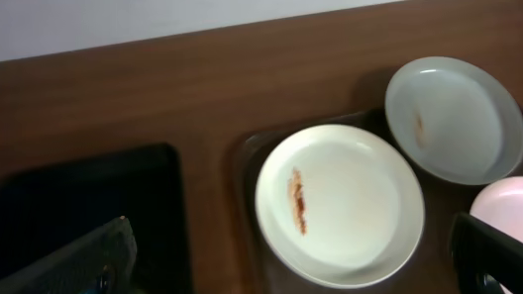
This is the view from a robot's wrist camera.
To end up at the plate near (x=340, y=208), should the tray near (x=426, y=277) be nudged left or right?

Left.

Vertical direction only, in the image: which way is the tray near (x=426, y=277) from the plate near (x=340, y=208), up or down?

Down.

